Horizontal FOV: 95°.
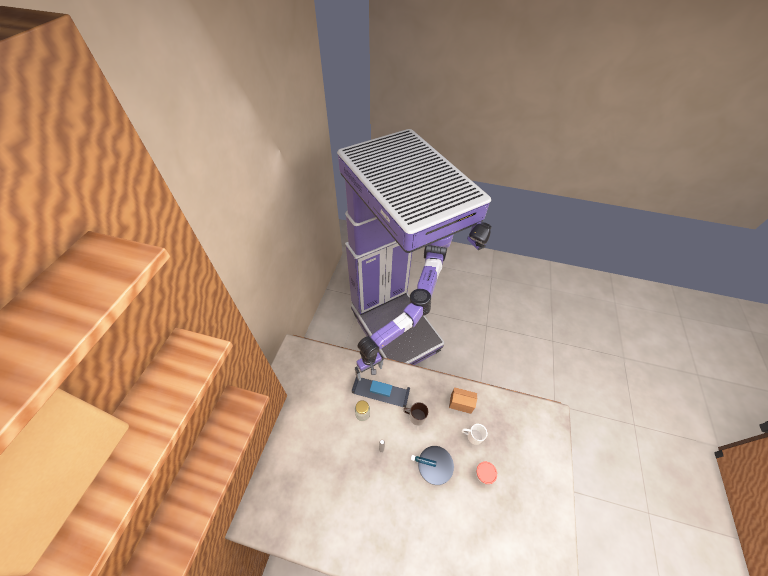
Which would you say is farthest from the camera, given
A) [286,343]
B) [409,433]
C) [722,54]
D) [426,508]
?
[722,54]

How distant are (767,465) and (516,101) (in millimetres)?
3597

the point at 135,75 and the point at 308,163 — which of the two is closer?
the point at 135,75

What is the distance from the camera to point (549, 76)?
3452 millimetres

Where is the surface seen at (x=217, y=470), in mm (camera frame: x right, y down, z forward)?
(-515, 565, 1079)

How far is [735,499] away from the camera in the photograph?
7.791 ft

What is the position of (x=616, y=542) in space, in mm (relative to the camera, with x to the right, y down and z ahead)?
(1516, 1659, 2274)

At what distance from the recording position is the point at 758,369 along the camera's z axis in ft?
9.936

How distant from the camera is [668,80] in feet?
10.610

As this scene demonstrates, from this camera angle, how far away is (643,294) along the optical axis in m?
3.496

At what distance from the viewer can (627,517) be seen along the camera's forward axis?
2358 mm

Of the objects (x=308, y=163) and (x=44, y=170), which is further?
(x=308, y=163)

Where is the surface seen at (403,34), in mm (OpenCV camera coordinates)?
(195, -2541, 3497)

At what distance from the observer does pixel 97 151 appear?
628 millimetres

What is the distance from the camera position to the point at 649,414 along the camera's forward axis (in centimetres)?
277.7

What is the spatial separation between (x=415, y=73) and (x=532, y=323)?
2.879 metres

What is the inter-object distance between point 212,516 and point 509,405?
1.447 m

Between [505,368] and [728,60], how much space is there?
10.806 feet

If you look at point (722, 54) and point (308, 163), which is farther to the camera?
point (722, 54)

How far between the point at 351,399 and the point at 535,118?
3.593m

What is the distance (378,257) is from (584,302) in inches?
87.18

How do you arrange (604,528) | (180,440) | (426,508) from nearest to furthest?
(180,440)
(426,508)
(604,528)

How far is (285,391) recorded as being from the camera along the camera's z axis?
6.197ft
